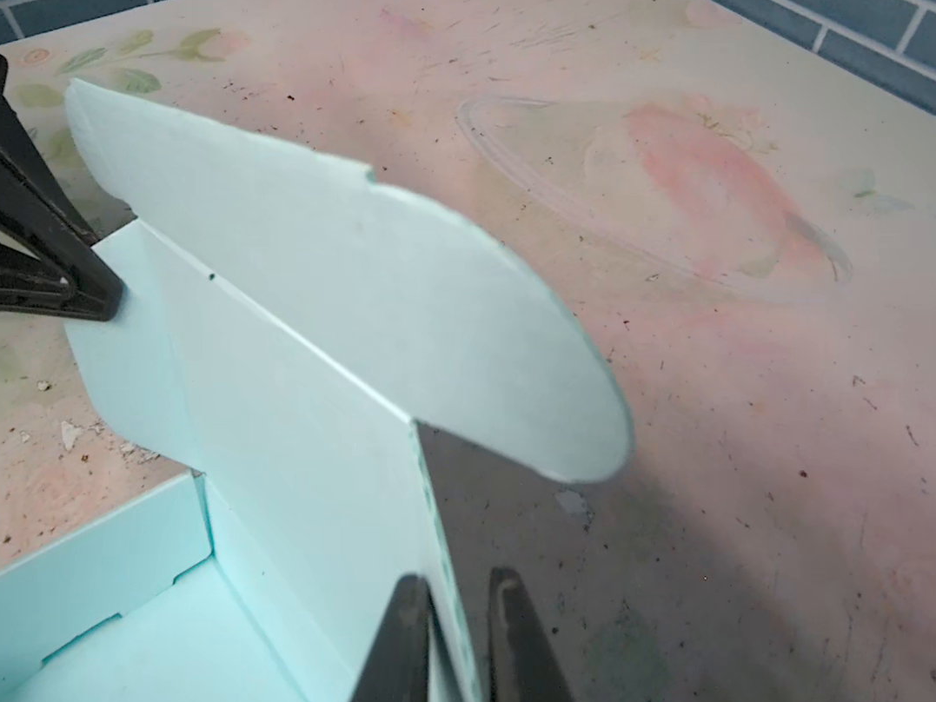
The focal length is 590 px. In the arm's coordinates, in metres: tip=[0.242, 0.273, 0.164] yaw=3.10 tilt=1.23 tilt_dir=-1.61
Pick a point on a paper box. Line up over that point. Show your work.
Paper box: pixel (322, 315)
Going straight down, the gripper lands at: (443, 602)
Error right in the picture ≈ -0.020 m
Error up in the picture ≈ 0.034 m
Picture right, in the arm's axes = (cos(yaw), sin(yaw)) = (cos(3.10), sin(3.10)) = (-0.999, 0.042)
Picture up, in the arm's axes = (-sin(yaw), cos(yaw)) = (-0.042, -0.999)
Move = error right × picture right + error up × picture up = -0.020 × (-0.999, 0.042) + 0.034 × (-0.042, -0.999) = (0.019, -0.035) m
New position = tip + move = (0.242, 0.273) + (0.019, -0.035) = (0.261, 0.238) m
Length of the move = √(0.019² + (-0.035)²) = 0.040 m
Lined up before moving (within 0.02 m)? 0.040 ≥ 0.02, so no
